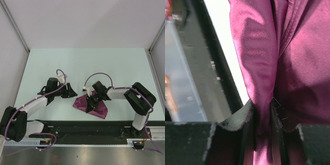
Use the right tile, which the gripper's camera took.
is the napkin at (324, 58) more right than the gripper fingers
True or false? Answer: True.
